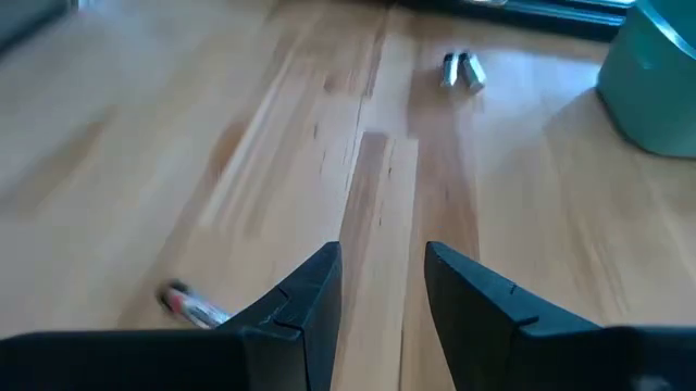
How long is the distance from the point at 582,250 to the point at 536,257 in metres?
0.034

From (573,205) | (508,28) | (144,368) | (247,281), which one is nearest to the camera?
(144,368)

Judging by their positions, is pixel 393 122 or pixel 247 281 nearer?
pixel 247 281

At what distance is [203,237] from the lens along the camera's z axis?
0.688ft

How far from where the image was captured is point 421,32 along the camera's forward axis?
0.384 m

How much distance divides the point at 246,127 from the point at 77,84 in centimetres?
15.0

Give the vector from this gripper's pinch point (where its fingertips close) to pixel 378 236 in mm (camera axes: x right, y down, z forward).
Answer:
(5, 7, 111)

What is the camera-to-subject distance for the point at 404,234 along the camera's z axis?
0.223m

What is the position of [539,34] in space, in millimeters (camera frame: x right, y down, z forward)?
(213, -186, 404)

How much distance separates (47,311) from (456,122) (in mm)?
293

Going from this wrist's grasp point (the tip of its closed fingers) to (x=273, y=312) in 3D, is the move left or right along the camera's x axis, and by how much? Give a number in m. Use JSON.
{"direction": "left", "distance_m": 0.025}

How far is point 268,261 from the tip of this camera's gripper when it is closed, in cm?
11.4

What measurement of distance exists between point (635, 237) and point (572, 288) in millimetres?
71

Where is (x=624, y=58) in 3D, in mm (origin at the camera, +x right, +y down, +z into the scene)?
(230, -117, 298)

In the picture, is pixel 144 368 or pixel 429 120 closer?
pixel 144 368

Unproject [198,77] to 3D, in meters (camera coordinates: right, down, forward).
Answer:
(-0.135, -0.102, 0.305)

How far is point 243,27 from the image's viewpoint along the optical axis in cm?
36.2

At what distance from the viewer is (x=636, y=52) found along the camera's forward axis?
0.283m

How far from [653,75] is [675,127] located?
0.043 meters

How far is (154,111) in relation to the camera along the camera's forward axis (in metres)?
0.274

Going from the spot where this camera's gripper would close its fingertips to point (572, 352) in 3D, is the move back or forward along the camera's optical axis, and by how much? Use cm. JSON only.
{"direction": "back", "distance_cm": 6.4}

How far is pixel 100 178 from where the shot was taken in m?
0.230

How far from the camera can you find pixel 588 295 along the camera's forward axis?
0.206 meters

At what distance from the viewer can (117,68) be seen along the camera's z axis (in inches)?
11.94

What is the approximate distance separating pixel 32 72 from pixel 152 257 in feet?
0.743

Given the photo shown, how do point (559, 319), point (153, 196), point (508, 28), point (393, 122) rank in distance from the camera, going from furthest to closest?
1. point (508, 28)
2. point (393, 122)
3. point (153, 196)
4. point (559, 319)

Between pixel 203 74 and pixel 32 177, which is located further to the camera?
pixel 203 74
